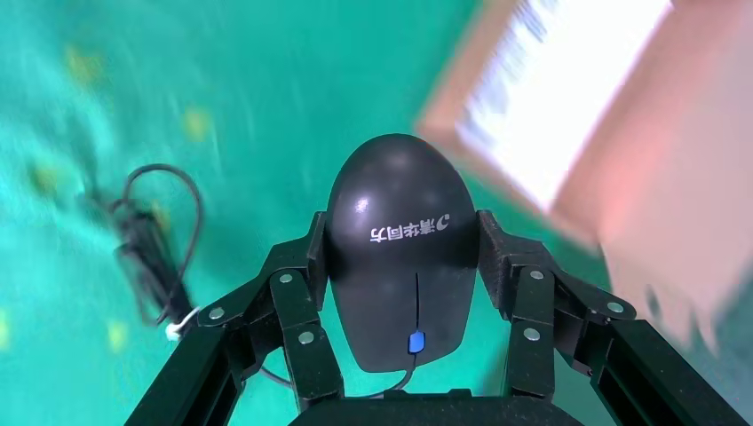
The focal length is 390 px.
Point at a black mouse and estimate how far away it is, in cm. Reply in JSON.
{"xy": [403, 266], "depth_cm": 13.5}
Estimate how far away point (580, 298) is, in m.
0.107
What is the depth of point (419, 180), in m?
0.132
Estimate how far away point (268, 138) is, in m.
0.217
